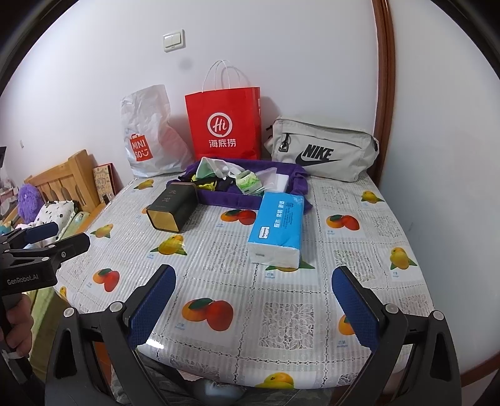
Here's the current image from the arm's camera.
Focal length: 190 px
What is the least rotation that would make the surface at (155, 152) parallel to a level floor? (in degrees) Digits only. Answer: 82
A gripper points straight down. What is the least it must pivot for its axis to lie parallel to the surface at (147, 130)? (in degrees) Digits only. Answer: 14
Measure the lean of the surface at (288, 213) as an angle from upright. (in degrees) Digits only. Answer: 87
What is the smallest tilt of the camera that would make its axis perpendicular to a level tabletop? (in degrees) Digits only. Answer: 55
